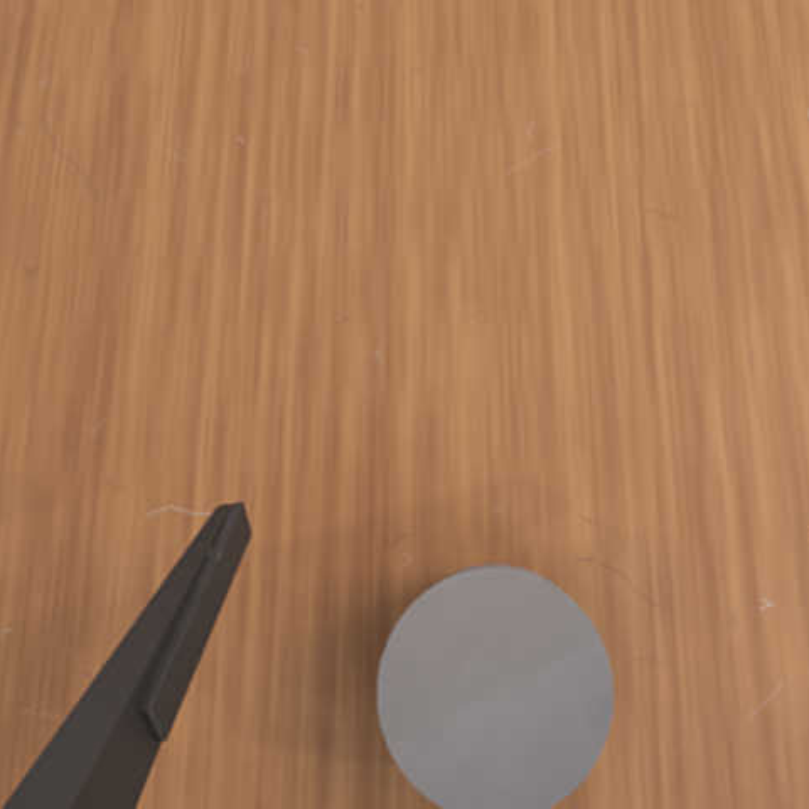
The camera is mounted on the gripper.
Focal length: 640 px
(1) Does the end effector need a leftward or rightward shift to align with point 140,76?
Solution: left
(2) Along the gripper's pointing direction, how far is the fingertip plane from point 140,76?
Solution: about 105 mm
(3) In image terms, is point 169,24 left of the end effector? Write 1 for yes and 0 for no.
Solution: 1
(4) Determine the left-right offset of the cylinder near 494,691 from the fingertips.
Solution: left 7 mm
